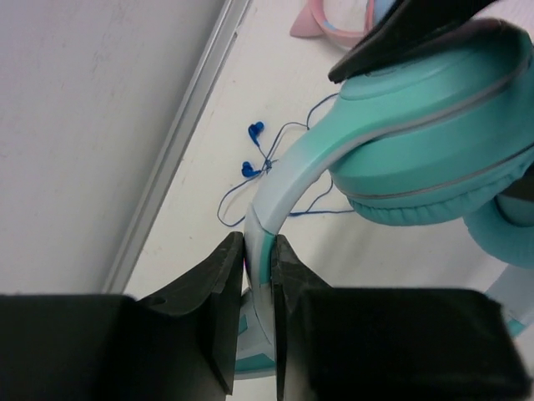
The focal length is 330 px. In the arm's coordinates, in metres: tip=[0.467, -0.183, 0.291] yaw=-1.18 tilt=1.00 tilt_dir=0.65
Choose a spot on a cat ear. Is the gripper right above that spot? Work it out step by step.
Cat ear: pixel (304, 27)
Where the gripper would land: (349, 231)
Error right in the image ≈ -0.048 m
Error up in the image ≈ 0.266 m
Image right, in the arm's axes = (cos(yaw), sin(yaw)) = (cos(-1.18), sin(-1.18)) = (0.381, -0.925)
Image up, in the arm's axes = (-sin(yaw), cos(yaw)) = (0.925, 0.381)
Move = error right × image right + error up × image up = -0.048 × (0.381, -0.925) + 0.266 × (0.925, 0.381) = (0.228, 0.146) m
New position = tip + move = (0.467, -0.183) + (0.228, 0.146) = (0.695, -0.037) m
Length of the move = √(0.228² + 0.146²) = 0.271 m
Lined up (within 0.02 m)? 0.271 ≥ 0.02, so no
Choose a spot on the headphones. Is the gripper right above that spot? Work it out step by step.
Headphones: pixel (423, 137)
Where the gripper would land: (349, 231)
Error right in the image ≈ 0.070 m
Error up in the image ≈ 0.036 m
Image right, in the arm's axes = (cos(yaw), sin(yaw)) = (cos(-1.18), sin(-1.18)) = (0.381, -0.925)
Image up, in the arm's axes = (-sin(yaw), cos(yaw)) = (0.925, 0.381)
Move = error right × image right + error up × image up = 0.070 × (0.381, -0.925) + 0.036 × (0.925, 0.381) = (0.060, -0.051) m
New position = tip + move = (0.467, -0.183) + (0.060, -0.051) = (0.527, -0.234) m
Length of the move = √(0.060² + (-0.051)²) = 0.079 m
Lined up (within 0.02 m)? 0.079 ≥ 0.02, so no
